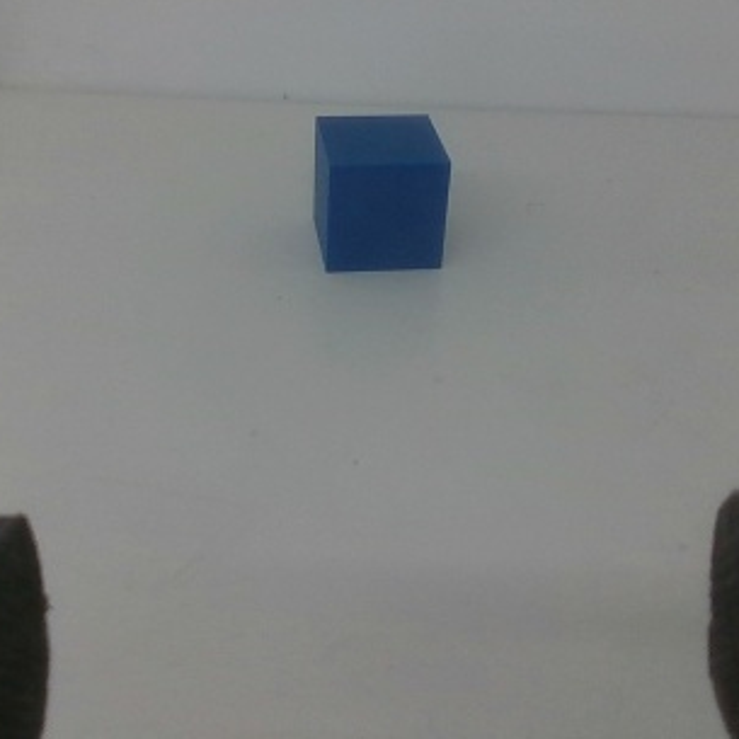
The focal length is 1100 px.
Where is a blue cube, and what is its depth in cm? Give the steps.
Position in the image: (381, 158)
Edge pixels: (382, 117), (382, 270)
Size in pixels = 270 - 117 = 153 px
Actual size: about 6.7 cm
Depth = focal length * actual size / size in pixels = 1100 * 6.7 / 153 = 48.2 cm
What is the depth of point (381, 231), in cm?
46.2
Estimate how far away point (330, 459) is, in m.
0.37
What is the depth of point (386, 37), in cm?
60.9
